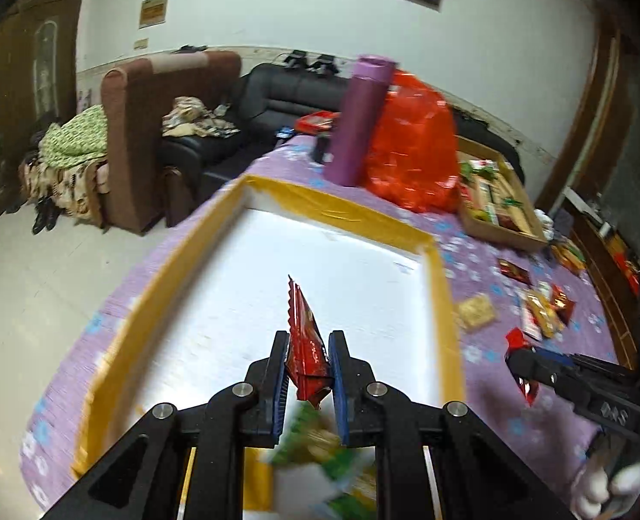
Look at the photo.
3D distance between the point at 311,64 and the red plastic bag seen at 416,143: 141.9 cm
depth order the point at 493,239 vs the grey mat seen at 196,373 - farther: Not in this picture
which nearer the red snack packet seen at 307,345 vs the point at 236,118: The red snack packet seen at 307,345
direct distance the point at 320,454–the point at 245,263: 17.6 cm
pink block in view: N
the point at 499,208 distance from viewpoint: 41.6 cm
